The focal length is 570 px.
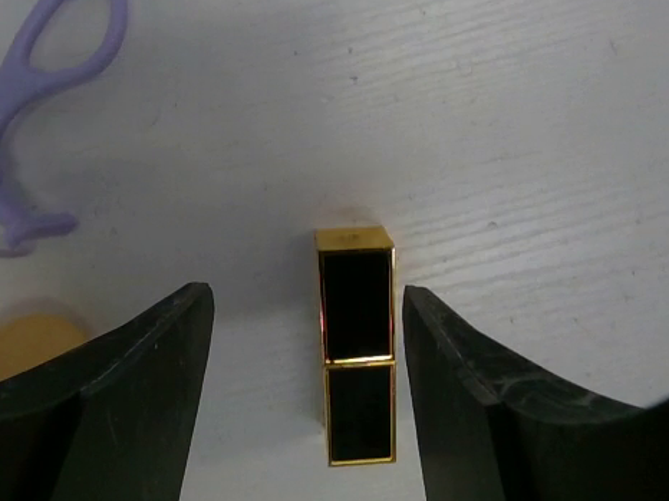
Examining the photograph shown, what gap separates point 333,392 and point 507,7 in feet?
0.419

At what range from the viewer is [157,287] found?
0.185 m

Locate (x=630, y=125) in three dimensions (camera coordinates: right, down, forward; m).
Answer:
(0.095, -0.040, 0.179)

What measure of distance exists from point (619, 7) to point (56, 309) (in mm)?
202

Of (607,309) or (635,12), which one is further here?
(607,309)

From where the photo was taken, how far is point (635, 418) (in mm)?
41

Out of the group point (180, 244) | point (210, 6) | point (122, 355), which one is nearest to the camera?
point (122, 355)

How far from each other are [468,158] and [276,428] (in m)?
0.115

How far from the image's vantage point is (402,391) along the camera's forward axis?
202mm

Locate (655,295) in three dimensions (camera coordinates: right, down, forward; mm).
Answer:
(112, 15, 198)

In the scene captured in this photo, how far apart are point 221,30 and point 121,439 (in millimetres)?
120

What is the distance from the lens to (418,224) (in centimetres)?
18.4

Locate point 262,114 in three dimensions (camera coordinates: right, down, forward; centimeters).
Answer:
(-2.2, -4.2, 17.1)

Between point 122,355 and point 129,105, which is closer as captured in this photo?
point 122,355

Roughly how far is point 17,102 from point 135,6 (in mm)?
44

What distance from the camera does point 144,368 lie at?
98mm

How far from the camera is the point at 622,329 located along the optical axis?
0.658ft

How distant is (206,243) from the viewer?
0.182m

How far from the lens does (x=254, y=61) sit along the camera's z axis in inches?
6.55

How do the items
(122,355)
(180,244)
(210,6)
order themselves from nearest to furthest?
(122,355) < (210,6) < (180,244)

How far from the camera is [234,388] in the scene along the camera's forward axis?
198mm

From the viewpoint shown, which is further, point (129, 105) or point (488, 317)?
point (488, 317)

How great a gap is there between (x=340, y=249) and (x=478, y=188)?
5.2 cm
